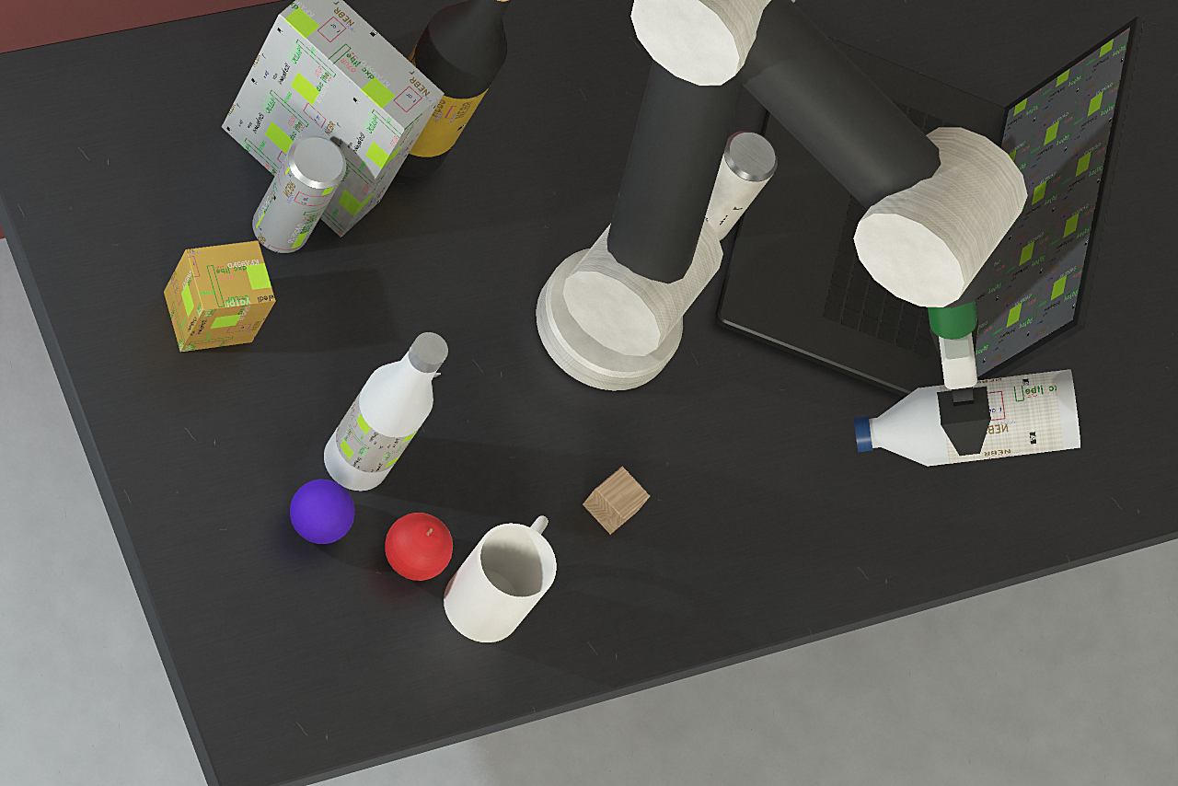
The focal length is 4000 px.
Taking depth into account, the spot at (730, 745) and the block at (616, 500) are 0.81 meters apart.
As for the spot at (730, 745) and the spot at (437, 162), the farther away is the spot at (730, 745).
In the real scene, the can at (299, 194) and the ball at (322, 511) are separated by 0.29 meters, point to point.
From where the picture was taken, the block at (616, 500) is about 3.58 meters away.
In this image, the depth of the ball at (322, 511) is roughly 3.46 meters.
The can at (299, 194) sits 3.52 meters from the camera.
